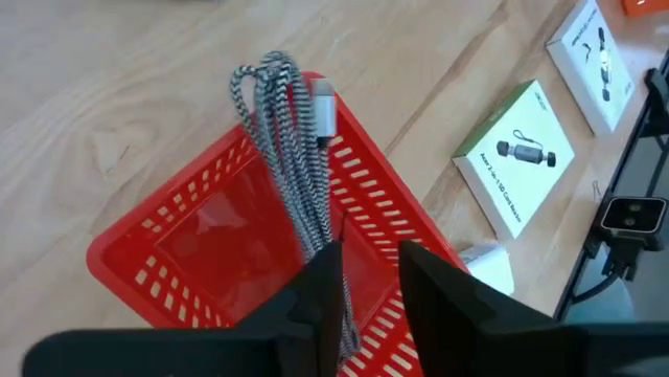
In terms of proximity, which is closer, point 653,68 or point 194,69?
point 194,69

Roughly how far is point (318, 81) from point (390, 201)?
0.217 ft

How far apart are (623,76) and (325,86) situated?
0.387 metres

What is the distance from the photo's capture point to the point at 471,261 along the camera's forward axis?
22.4cm

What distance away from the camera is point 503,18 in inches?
11.45

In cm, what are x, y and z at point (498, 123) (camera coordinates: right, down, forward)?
(12.5, -5.3, 26.1)

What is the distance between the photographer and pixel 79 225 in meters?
0.145

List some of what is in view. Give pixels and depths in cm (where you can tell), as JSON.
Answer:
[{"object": "bundled grey braided cable", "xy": [287, 157]}, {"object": "silver plug", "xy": [325, 105], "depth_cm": 13.7}]

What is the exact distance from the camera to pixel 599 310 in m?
0.325

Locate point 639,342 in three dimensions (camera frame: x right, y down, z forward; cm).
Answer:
(3.1, 1.6, 3.5)

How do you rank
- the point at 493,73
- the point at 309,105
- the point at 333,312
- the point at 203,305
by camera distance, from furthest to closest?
the point at 493,73
the point at 203,305
the point at 309,105
the point at 333,312

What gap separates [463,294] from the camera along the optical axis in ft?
0.225

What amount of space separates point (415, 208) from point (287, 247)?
73mm

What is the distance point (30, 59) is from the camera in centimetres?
13.8

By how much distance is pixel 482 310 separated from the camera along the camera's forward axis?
0.203 ft

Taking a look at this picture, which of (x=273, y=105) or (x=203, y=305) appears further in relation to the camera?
(x=203, y=305)

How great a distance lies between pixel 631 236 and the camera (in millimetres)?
312

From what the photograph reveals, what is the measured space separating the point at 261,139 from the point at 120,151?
0.080m
